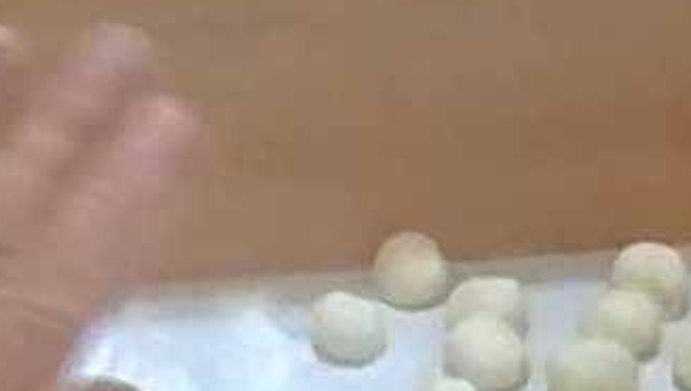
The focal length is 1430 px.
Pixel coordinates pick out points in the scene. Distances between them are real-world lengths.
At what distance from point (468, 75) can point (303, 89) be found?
71mm

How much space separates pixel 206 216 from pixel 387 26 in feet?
0.352

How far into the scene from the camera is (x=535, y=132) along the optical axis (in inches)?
24.09

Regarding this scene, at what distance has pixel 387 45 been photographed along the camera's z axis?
577 mm

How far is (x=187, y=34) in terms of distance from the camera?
552mm

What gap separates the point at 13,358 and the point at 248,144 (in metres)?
0.342

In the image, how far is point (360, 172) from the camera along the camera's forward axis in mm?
601

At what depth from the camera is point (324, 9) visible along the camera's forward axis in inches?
22.09

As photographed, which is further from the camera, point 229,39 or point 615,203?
point 615,203

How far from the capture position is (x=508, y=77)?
0.598 meters

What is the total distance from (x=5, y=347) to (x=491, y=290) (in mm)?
336

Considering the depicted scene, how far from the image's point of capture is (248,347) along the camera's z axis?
556mm

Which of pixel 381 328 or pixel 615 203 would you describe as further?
pixel 615 203

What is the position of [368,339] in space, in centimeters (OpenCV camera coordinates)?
(0.9, 5.5, 55.2)

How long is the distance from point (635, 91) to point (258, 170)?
0.163 m

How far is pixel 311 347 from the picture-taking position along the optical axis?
1.828 ft

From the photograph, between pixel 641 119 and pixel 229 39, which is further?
pixel 641 119

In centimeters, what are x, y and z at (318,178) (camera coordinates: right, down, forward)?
(-1.1, -0.7, 59.5)

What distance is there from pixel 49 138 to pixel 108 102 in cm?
1.3

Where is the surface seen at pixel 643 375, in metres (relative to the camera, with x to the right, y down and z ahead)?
(0.110, 0.066, 0.538)

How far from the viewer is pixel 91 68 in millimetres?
274
